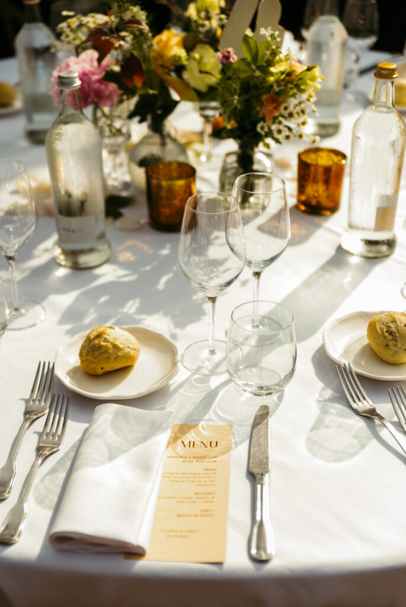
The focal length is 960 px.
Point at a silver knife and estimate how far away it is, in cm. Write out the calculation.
Position in the image: (261, 488)
Endpoints: (259, 407), (262, 560)
Span in the image = sqrt((262 - 259)^2 + (560 - 407)^2) = 153 px
Real span ≈ 15.2 cm
Depth = focal length * real span / span in the image = 960 * 15.2 / 153 = 95.4 cm
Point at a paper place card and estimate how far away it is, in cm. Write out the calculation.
Position in the image: (193, 496)
Endpoints: (183, 561), (205, 423)
Span in the image = sqrt((205 - 183)^2 + (561 - 423)^2) = 140 px
Real span ≈ 13.9 cm
Depth = focal length * real span / span in the image = 960 * 13.9 / 140 = 95.3 cm
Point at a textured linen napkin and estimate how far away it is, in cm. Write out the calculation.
Position in the image: (113, 482)
Endpoints: (88, 551), (141, 410)
Span in the image = sqrt((141 - 88)^2 + (551 - 410)^2) = 151 px
Real span ≈ 14.8 cm
Depth = focal length * real span / span in the image = 960 * 14.8 / 151 = 94.1 cm
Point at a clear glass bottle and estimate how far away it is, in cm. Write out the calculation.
Position in the image: (76, 181)
Endpoints: (67, 72), (83, 267)
Span in the image = sqrt((83 - 67)^2 + (267 - 72)^2) = 196 px
Real span ≈ 27.6 cm
Depth = focal length * real span / span in the image = 960 * 27.6 / 196 = 135.2 cm
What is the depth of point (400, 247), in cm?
143.1
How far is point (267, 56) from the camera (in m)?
1.368
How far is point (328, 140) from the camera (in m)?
1.790
